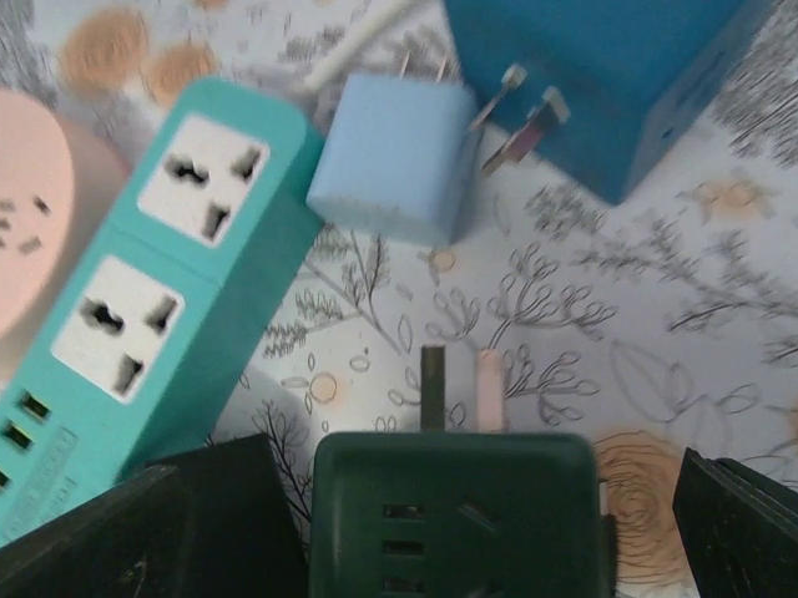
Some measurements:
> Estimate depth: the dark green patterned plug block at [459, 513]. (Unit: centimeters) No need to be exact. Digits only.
10
